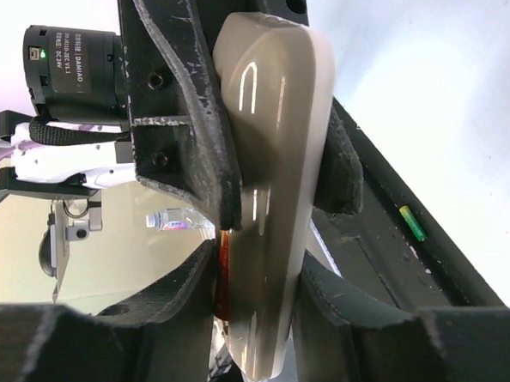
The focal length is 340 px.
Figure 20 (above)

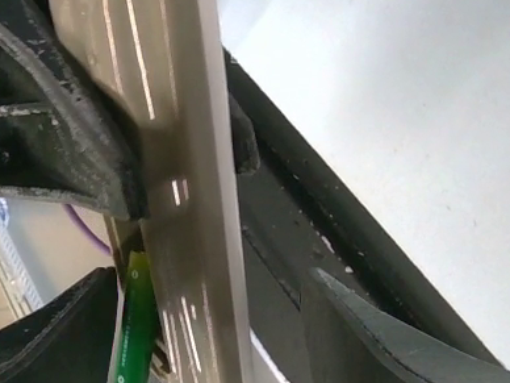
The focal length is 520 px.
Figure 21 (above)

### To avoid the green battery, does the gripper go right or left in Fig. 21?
right

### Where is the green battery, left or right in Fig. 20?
right

